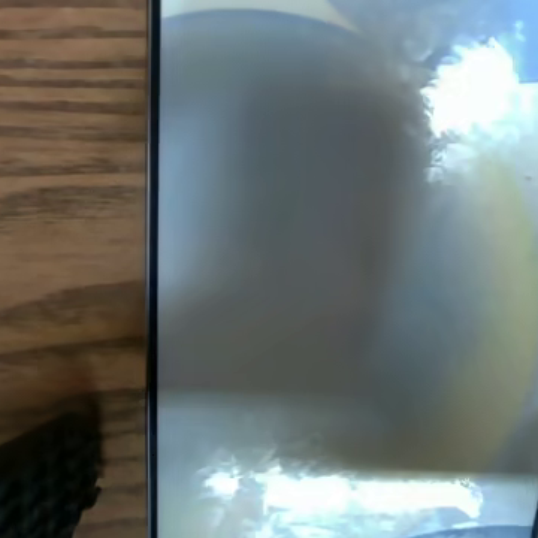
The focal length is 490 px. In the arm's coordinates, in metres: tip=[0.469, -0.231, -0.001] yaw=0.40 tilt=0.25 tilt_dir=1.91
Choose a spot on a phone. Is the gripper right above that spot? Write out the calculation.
Phone: pixel (389, 135)
Spot straight below the gripper: (324, 439)
Error right in the picture ≈ 0.012 m
Error up in the picture ≈ 0.058 m
Picture right, in the arm's axes = (cos(yaw), sin(yaw)) = (cos(0.40), sin(0.40)) = (0.921, 0.389)
Picture up, in the arm's axes = (-sin(yaw), cos(yaw)) = (-0.389, 0.921)
Move = error right · picture right + error up · picture up = 0.012 · (0.921, 0.389) + 0.058 · (-0.389, 0.921) = (-0.012, 0.058) m
Target = tip + move = (0.469, -0.231) + (-0.012, 0.058) = (0.457, -0.173) m
Distance to move = √((-0.012)² + 0.058²) = 0.059 m
Lined up (within 0.02 m)? 0.059 ≥ 0.02, so no
